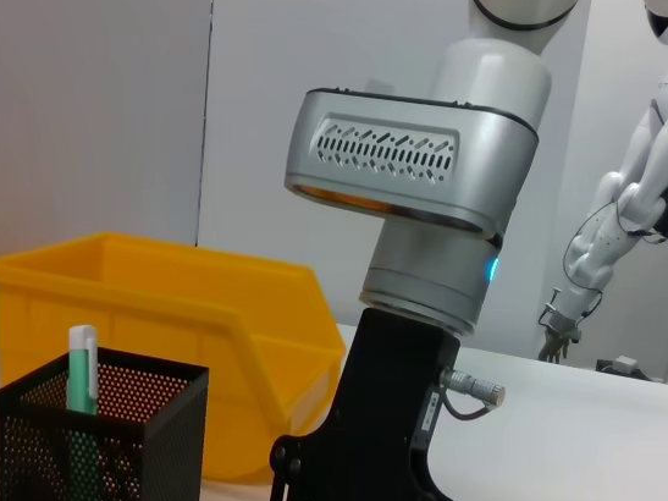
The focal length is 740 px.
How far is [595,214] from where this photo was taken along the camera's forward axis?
2.040 metres

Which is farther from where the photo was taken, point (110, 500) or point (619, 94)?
point (619, 94)

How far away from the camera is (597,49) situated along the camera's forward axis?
2537mm

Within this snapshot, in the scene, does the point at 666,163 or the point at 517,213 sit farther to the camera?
the point at 666,163

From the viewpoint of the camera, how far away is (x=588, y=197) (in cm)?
261.4

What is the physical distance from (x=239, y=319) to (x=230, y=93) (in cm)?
47.7

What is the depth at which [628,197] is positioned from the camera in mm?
1903

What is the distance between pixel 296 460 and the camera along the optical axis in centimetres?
33.9

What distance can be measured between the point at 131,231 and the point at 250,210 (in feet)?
0.577

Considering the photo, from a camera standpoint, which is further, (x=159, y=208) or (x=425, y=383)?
(x=159, y=208)

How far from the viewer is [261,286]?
57.3 centimetres

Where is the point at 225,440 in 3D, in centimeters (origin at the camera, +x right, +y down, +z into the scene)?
(-6.8, 12.0, 46.8)

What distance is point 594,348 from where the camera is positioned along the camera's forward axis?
8.883 feet

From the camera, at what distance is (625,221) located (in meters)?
1.891

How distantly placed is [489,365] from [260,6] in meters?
0.464

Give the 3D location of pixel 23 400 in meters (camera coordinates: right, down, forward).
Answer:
(-0.142, 0.069, 0.341)

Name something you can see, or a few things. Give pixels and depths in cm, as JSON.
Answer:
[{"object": "yellow trash can", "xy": [181, 310], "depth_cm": 44.9}, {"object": "glue", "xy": [83, 369], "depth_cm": 36.8}]

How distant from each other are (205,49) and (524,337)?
0.485m
